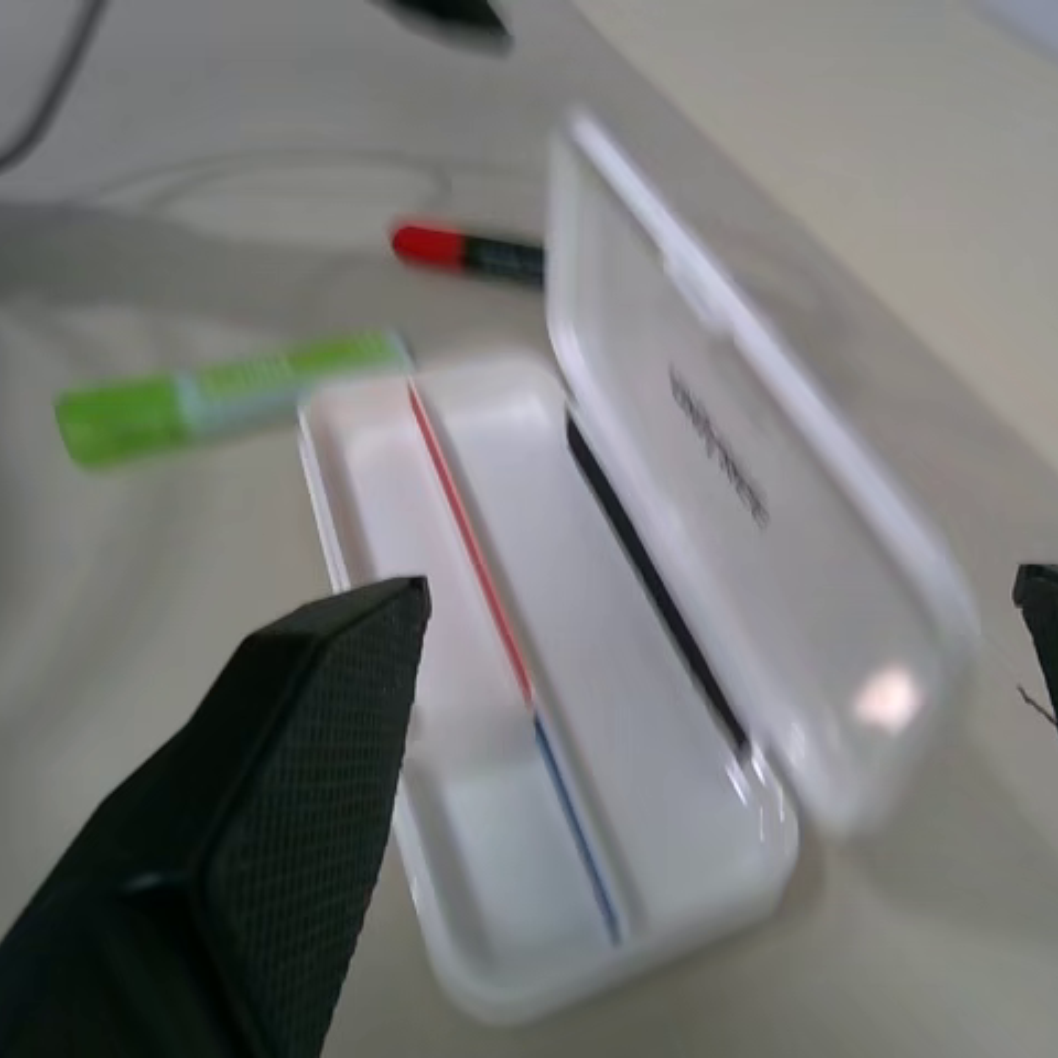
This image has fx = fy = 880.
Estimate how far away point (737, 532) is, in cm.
21.7
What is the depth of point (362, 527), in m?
0.254
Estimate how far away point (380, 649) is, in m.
0.087
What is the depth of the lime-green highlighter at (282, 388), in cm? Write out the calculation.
Real span ≈ 10.6 cm
Edges: (61, 433), (409, 363)
Apparent span = sqrt((409 - 61)^2 + (433 - 363)^2) = 355 px
Depth = focal length * real span / apparent span = 880 * 10.6 / 355 = 26.3 cm
